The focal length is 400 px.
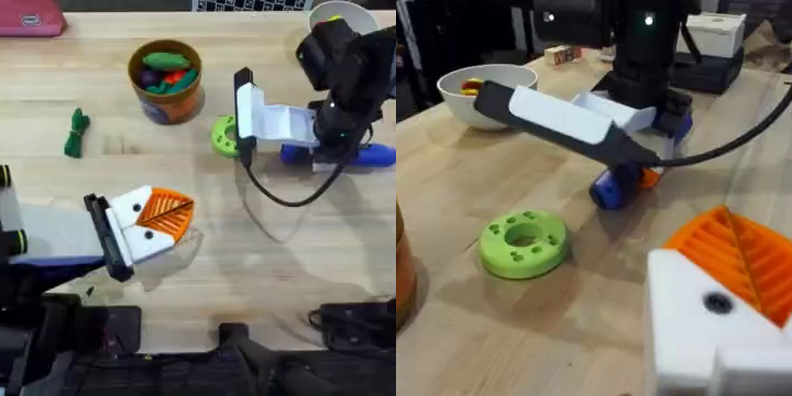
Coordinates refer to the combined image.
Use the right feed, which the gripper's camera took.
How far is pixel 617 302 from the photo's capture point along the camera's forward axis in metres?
0.36

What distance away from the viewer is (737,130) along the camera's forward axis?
639mm

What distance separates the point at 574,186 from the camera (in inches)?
20.46

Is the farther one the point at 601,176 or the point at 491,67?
the point at 491,67

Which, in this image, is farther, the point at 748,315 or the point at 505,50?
the point at 505,50

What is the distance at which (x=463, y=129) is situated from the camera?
0.67 m

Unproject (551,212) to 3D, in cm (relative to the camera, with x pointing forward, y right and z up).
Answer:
(47.5, -4.9, -1.7)

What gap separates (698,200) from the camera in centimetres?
48.4

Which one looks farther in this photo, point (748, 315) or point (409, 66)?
point (409, 66)

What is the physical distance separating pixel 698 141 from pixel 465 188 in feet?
1.13

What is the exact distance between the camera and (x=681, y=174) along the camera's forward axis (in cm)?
53.3

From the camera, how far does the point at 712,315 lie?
0.11 m

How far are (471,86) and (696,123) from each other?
36.8 centimetres

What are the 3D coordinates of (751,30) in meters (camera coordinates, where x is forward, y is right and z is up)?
(1.565, 0.634, 0.674)

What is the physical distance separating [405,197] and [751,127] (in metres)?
0.53

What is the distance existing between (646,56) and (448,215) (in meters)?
0.29

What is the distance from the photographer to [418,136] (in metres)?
0.65

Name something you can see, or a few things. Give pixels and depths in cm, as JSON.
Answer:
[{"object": "green disc", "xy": [524, 242], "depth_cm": 42.8}, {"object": "small wooden block", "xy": [564, 54], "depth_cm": 95.8}, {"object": "white box", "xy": [714, 31], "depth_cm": 74.6}]
